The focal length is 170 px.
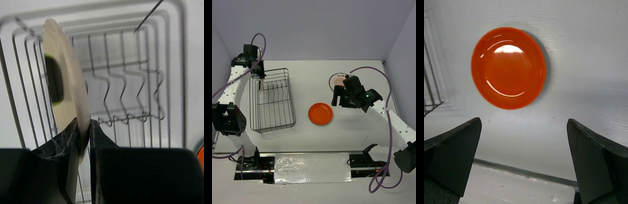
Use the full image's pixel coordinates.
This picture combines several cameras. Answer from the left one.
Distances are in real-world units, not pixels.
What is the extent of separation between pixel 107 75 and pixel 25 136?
0.219 meters

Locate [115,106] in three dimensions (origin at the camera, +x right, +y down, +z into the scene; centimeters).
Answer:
(2.8, 0.8, 35.3)

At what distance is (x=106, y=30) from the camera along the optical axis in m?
0.315

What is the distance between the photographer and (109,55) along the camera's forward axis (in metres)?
0.326

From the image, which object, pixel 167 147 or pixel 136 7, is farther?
pixel 167 147

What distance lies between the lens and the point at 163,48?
33.3cm

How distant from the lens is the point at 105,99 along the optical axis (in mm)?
347

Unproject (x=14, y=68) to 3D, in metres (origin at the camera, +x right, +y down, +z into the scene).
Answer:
(-0.171, -0.065, 0.316)

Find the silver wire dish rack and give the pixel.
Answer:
[125,85]

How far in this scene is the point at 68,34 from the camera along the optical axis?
311 millimetres

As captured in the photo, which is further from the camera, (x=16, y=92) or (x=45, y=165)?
(x=16, y=92)

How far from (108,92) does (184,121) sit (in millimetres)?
183

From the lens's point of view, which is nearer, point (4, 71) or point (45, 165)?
point (45, 165)

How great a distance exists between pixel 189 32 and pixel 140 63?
0.355ft

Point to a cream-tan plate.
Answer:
(64, 85)

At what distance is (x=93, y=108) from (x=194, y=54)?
229 mm

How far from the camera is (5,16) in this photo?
29.3 cm

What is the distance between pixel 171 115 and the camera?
0.369 metres

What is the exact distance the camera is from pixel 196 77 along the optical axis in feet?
1.161
